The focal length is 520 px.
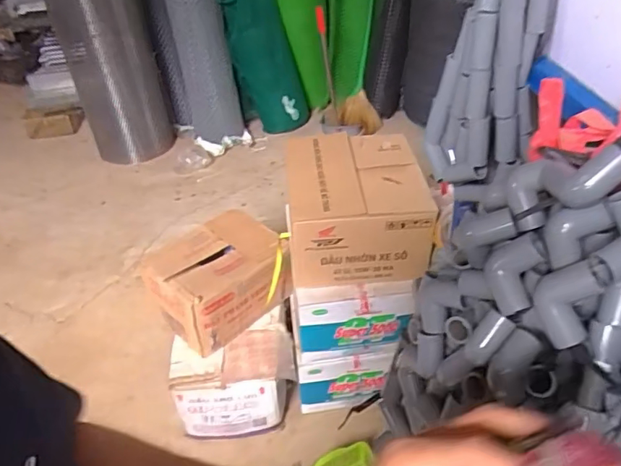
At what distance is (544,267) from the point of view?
43.2 centimetres

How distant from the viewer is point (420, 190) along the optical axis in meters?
1.407

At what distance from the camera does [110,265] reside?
2.186m

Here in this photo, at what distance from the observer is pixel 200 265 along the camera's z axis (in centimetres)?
154.6

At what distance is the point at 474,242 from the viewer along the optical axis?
475 mm

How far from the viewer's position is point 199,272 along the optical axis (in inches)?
60.42

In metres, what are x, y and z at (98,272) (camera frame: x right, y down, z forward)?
(-0.841, 0.154, 2.167)

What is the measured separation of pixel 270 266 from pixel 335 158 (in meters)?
0.366

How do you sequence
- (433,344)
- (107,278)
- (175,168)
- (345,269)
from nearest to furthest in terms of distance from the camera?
(433,344) → (345,269) → (107,278) → (175,168)

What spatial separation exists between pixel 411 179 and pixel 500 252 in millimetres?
974

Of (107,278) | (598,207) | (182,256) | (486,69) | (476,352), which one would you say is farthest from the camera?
(107,278)

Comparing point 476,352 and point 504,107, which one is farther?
point 504,107

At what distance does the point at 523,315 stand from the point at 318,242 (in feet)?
2.912

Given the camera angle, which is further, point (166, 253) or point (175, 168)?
point (175, 168)

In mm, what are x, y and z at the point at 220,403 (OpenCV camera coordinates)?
(-252, 480, 1519)

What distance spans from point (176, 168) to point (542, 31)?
7.622ft

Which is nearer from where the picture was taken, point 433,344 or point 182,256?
point 433,344

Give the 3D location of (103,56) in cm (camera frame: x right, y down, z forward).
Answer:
(-103.1, -88.7, 264.9)

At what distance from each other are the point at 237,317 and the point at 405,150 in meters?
0.698

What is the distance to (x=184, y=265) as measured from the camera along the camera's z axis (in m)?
1.552

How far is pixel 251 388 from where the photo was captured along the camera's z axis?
4.912 ft

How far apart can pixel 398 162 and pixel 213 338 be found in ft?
2.431

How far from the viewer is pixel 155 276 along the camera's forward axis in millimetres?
1539
